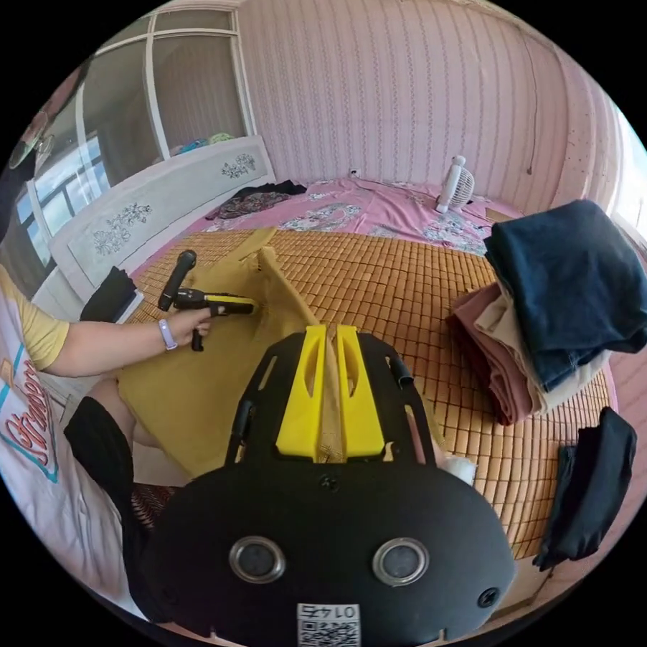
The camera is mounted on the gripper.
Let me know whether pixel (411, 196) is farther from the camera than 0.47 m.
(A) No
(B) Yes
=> (B)
